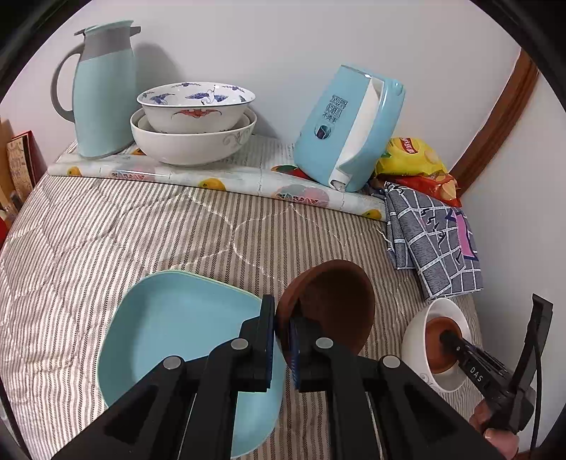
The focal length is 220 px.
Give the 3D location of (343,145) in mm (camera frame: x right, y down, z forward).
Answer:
(91, -142, 277)

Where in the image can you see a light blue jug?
[103,96]

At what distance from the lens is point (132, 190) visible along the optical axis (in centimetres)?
24.2

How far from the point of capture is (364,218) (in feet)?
1.096

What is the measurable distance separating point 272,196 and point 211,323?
18.2cm

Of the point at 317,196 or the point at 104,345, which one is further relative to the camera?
the point at 317,196

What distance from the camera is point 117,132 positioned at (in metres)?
0.246

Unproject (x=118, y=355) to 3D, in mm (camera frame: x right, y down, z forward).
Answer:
(-127, 87, 120)

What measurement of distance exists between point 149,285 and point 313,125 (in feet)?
0.991

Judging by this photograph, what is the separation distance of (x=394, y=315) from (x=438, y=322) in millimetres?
62

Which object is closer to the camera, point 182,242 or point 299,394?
point 299,394

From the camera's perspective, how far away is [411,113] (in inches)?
13.90

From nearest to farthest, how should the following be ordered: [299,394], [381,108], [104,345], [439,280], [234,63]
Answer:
[104,345] → [299,394] → [381,108] → [439,280] → [234,63]

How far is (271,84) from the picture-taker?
32.2cm

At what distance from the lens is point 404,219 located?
0.279 meters

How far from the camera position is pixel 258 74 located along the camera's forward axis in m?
0.302

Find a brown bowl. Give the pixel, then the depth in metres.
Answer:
[336, 301], 0.133 metres

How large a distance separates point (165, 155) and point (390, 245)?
34.3 cm

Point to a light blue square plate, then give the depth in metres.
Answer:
(177, 326), 0.165 metres

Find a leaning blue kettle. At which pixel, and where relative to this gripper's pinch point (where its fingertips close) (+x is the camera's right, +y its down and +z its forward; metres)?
(350, 124), offset (0.098, -0.202, 0.123)

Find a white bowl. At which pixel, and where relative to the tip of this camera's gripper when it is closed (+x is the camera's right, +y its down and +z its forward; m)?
(193,138), offset (-0.098, -0.157, 0.083)

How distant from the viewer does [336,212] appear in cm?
32.3
